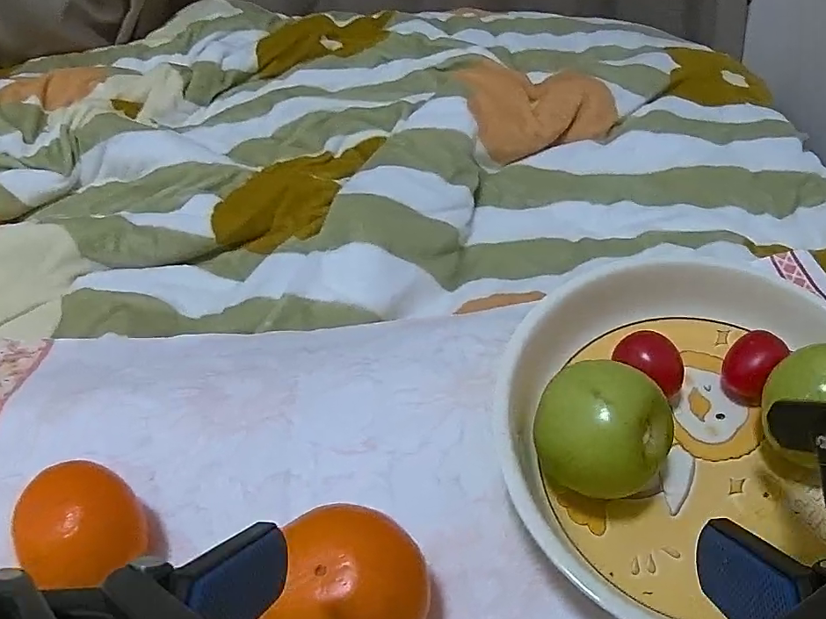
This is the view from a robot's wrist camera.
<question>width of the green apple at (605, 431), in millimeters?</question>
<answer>52 mm.</answer>
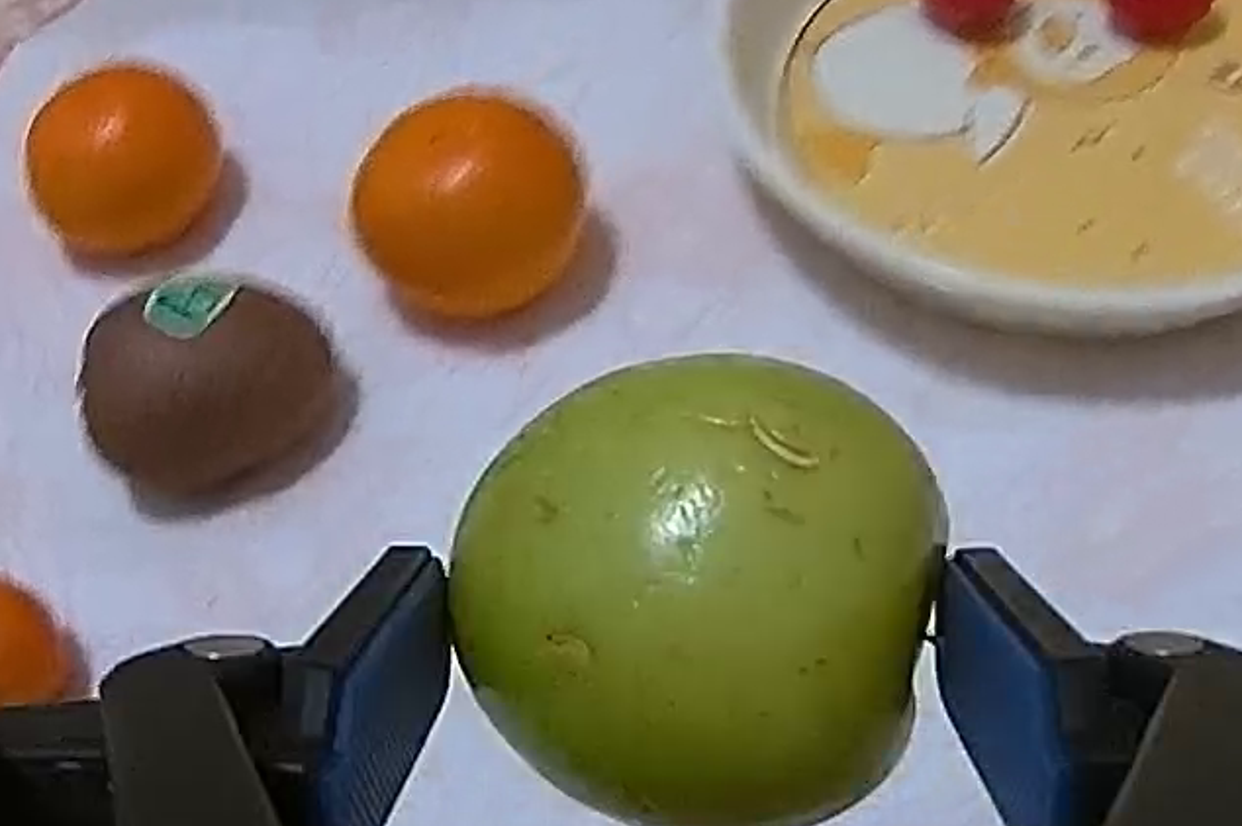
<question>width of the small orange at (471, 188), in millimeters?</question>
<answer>57 mm.</answer>
